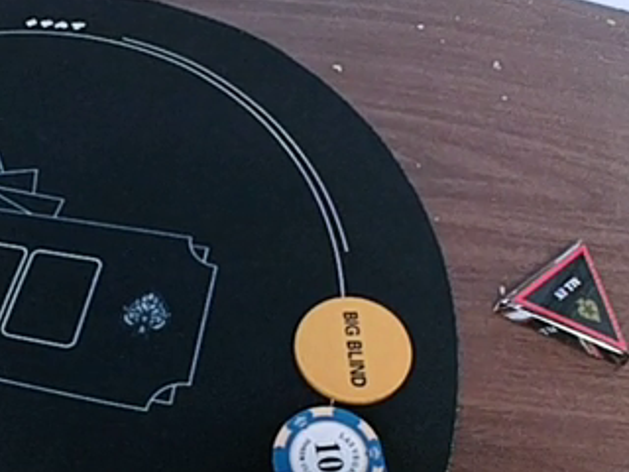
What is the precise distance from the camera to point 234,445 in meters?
0.237

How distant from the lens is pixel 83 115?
0.340m

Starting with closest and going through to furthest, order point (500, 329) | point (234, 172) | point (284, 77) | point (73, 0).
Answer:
point (500, 329)
point (234, 172)
point (284, 77)
point (73, 0)

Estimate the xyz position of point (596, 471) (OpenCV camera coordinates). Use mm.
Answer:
(122, 95, 253)

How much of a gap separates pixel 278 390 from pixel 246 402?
0.013m

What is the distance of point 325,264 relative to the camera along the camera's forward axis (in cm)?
29.7

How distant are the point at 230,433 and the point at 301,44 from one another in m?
0.258

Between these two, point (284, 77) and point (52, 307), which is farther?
point (284, 77)

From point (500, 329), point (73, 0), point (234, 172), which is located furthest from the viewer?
point (73, 0)

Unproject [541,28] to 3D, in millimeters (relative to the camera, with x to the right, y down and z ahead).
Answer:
(175, -156, 473)

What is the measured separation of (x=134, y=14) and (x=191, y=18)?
0.038 meters

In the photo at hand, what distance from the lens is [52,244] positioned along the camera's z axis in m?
0.283

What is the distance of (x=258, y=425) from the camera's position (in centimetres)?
24.4

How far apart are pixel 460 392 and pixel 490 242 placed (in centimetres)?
8.6

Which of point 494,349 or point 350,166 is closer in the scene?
point 494,349

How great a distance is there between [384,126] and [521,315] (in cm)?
13.4

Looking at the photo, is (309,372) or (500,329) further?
(500,329)

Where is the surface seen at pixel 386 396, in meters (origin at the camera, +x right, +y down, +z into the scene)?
(0.029, 0.062, 0.257)

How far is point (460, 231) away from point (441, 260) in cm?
2.6

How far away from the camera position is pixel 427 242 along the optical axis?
0.314 m

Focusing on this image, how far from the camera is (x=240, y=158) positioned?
0.333 meters

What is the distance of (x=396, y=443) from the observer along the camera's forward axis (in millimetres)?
247

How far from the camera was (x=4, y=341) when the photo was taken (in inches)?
9.78
